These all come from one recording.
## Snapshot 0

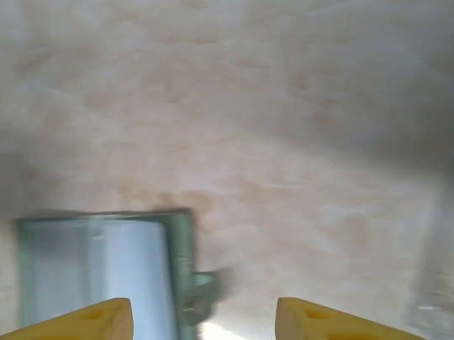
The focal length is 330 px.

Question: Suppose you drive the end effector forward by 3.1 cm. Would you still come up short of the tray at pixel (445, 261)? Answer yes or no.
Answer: Yes.

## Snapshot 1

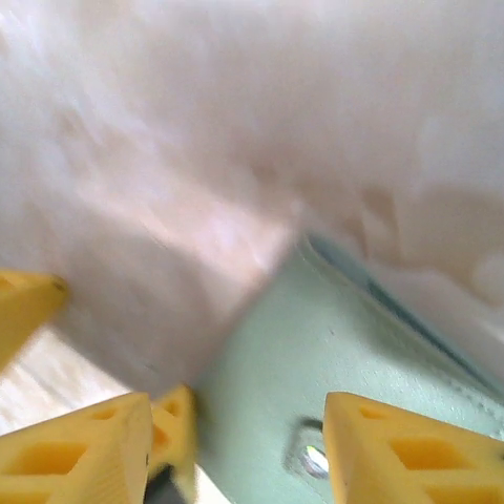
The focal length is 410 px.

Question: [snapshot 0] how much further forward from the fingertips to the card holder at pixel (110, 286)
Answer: 12.1 cm.

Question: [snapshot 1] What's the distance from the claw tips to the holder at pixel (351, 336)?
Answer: 4.4 cm.

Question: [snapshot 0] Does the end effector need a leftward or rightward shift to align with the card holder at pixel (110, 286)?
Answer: Left.

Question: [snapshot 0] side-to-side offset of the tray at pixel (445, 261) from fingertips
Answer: Right by 13.0 cm.

